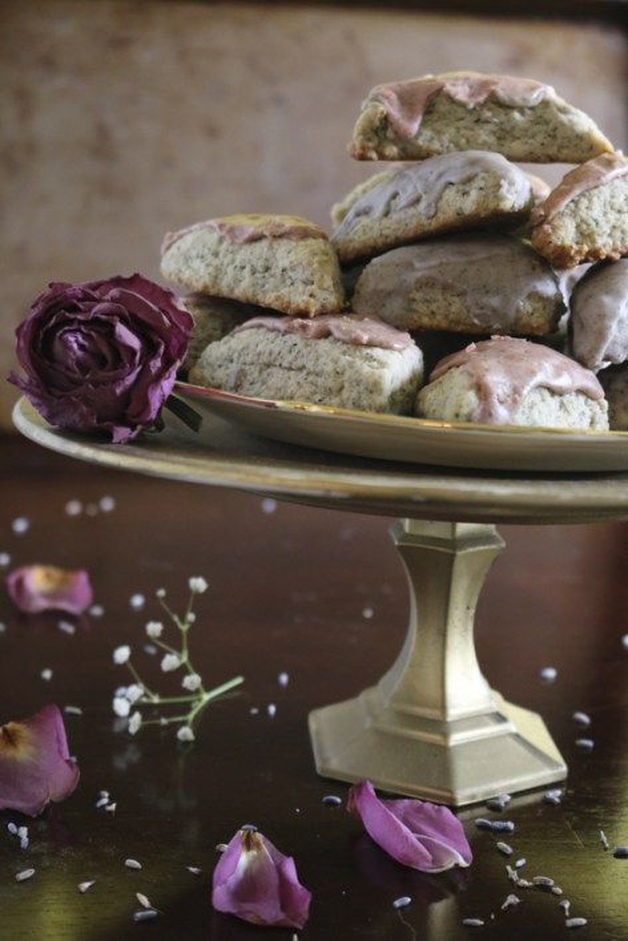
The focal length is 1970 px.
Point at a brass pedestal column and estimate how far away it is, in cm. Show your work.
Position in the image: (438, 690)
Edges: (433, 799), (443, 522)
Apparent size = sqrt((443 - 433)^2 + (799 - 522)^2) = 277 px
Actual size: about 9.1 cm
Distance from the camera = focal length * actual size / apparent size = 1970 * 9.1 / 277 = 64.7 cm
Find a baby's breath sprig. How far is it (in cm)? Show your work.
Position in the image: (168, 665)
Edges: (157, 725), (190, 578)
Apparent size = sqrt((190 - 157)^2 + (725 - 578)^2) = 151 px
Actual size: about 5.2 cm
Distance from the camera = focal length * actual size / apparent size = 1970 * 5.2 / 151 = 67.8 cm
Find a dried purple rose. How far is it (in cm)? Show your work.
Position in the image: (103, 354)
Edges: (21, 390), (189, 315)
Apparent size = sqrt((189 - 21)^2 + (390 - 315)^2) = 184 px
Actual size: about 5.5 cm
Distance from the camera = focal length * actual size / apparent size = 1970 * 5.5 / 184 = 58.9 cm
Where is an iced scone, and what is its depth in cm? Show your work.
Position in the image: (474, 120)
Edges: (359, 117), (599, 130)
Apparent size = sqrt((599 - 359)^2 + (130 - 117)^2) = 240 px
Actual size: about 7.8 cm
Distance from the camera = focal length * actual size / apparent size = 1970 * 7.8 / 240 = 64.0 cm
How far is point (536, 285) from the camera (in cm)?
61.1
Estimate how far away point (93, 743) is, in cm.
65.1
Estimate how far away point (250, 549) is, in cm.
87.5
